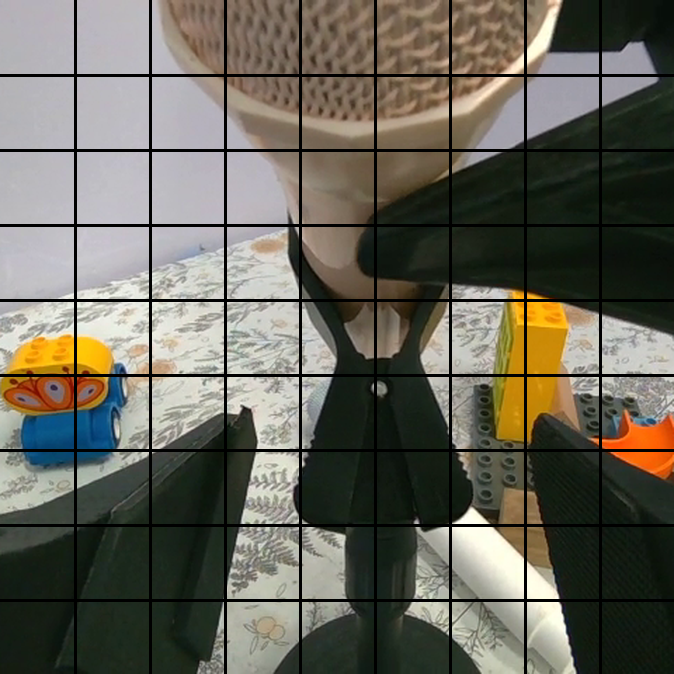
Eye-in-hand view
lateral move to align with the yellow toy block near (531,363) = right 9.0 cm
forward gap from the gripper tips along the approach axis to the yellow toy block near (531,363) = 16.0 cm
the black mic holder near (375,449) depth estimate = 12.6 cm
